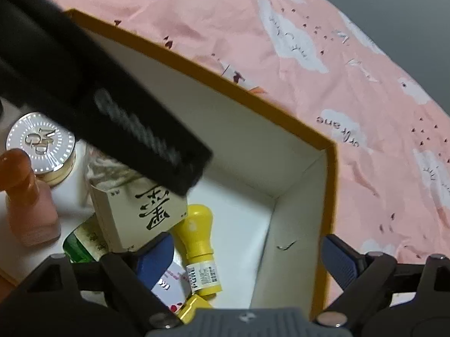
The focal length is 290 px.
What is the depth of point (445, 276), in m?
0.07
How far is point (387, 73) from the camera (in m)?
0.88
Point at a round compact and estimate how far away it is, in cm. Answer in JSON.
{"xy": [48, 144], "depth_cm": 21.6}
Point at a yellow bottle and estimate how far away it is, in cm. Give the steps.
Location: (192, 230)
Edge pixels: (191, 204), (202, 296)
Apparent size = sqrt((202 - 191)^2 + (296 - 204)^2) = 93 px
Physical size: about 8.0 cm
Depth = focal length * physical size / apparent size = 290 * 8.0 / 93 = 24.9 cm
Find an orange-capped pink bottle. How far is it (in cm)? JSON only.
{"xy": [34, 222], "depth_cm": 16.2}
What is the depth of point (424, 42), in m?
1.58
